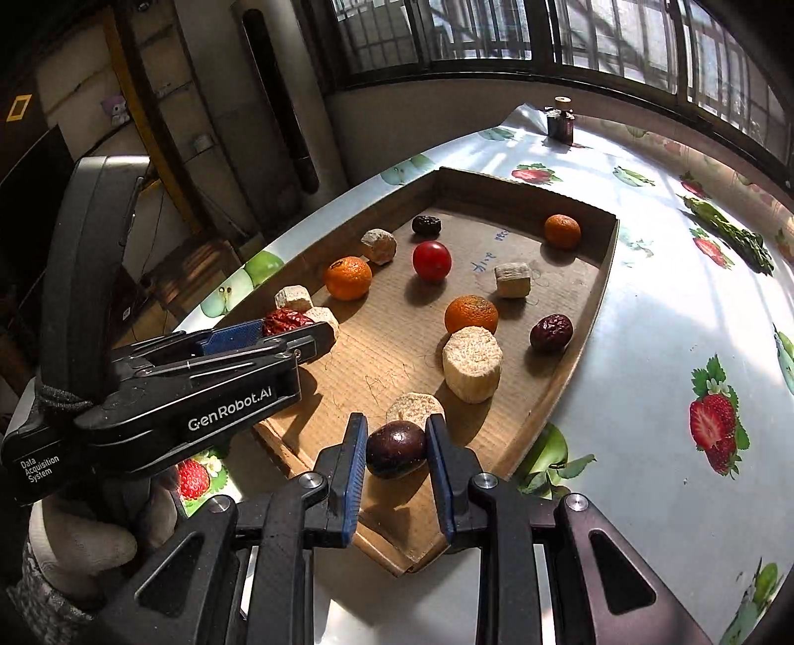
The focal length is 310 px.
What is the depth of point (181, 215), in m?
1.422
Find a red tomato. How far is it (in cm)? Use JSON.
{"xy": [431, 256], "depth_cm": 21.2}
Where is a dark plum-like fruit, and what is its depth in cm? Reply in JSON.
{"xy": [398, 444], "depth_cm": 10.8}
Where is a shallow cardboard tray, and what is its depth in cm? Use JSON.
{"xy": [384, 354], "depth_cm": 19.6}
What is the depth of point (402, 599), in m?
0.108
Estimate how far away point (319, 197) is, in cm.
174.0
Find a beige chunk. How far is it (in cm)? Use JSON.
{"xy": [378, 242], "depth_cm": 24.1}
